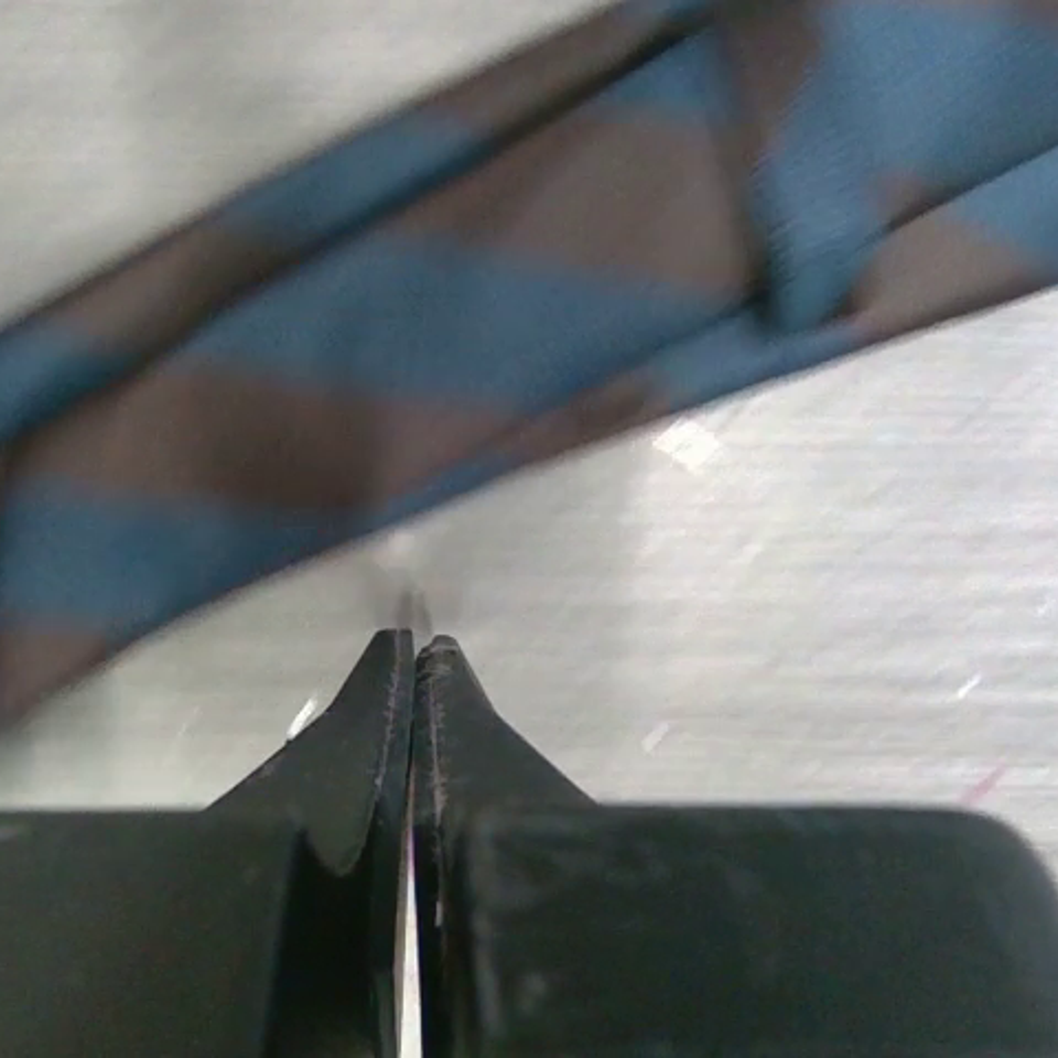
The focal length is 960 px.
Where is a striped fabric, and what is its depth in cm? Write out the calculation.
Location: (735, 186)
Opposite edges: (414, 107), (553, 455)
Span in the image = √((553 - 414)² + (455 - 107)²) = 375 px
Actual span ≈ 5.3 cm
Depth = focal length · actual span / span in the image = 960 · 5.3 / 375 = 13.6 cm
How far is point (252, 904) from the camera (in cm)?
3.4
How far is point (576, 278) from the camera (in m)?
0.136
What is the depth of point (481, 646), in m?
0.158
